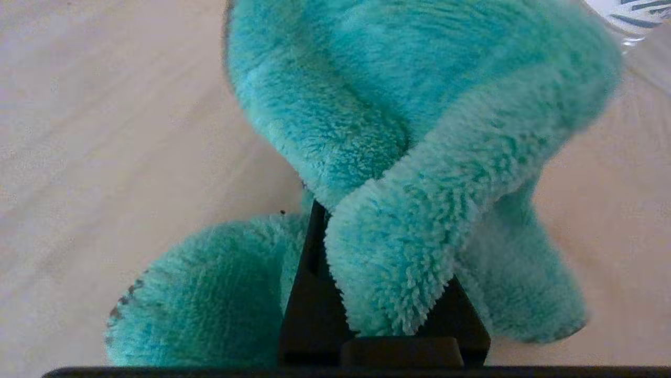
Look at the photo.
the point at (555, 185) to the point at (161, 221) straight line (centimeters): 17
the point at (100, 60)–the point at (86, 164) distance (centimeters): 4
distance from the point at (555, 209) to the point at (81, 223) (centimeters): 19
